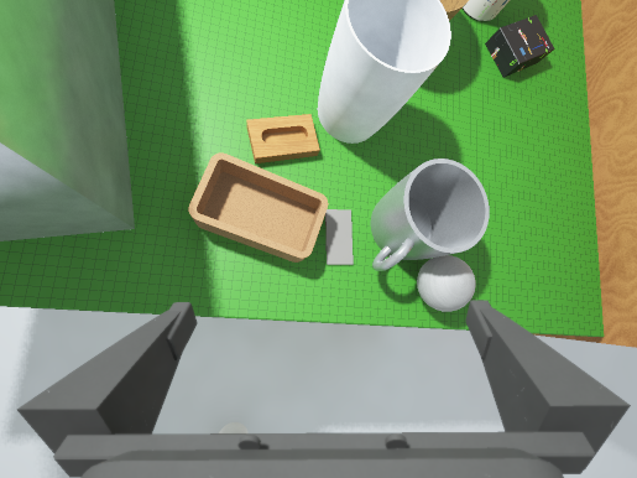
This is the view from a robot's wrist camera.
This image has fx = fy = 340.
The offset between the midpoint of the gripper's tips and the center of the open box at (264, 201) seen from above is 10.1 centimetres.
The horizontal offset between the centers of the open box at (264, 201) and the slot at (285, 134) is 9.7 centimetres.
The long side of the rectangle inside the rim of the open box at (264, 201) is 11.4 centimetres.
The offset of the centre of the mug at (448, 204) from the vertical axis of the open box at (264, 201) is 17.9 centimetres.
